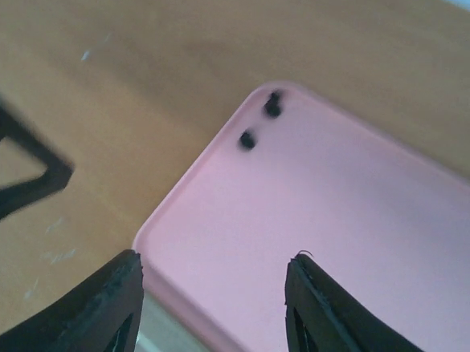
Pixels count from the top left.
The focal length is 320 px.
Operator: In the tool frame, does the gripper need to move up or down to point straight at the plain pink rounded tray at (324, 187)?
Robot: down
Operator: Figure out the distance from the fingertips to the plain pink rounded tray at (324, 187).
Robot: 201mm
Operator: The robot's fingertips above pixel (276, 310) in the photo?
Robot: yes
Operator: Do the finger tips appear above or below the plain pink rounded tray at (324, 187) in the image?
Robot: below
